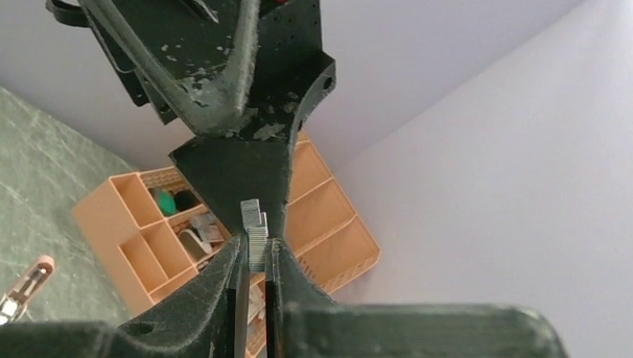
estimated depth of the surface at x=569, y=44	854 millimetres.
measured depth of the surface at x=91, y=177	695 millimetres.
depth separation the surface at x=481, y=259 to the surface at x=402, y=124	214 millimetres.
